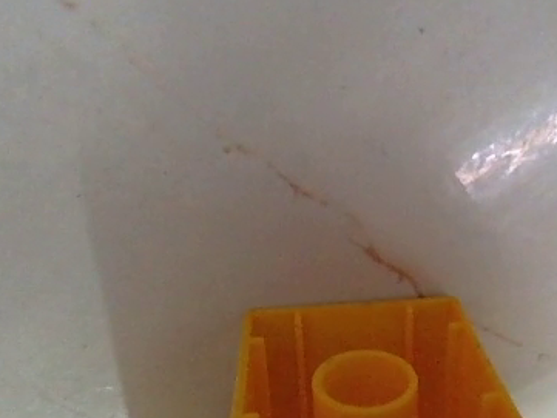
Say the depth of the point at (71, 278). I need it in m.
About 0.084 m
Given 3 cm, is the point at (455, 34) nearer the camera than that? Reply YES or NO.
NO
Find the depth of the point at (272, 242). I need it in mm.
About 84 mm
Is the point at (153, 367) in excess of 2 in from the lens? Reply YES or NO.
YES
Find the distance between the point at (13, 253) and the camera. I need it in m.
About 0.083 m
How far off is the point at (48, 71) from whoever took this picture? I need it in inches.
About 3.0 in
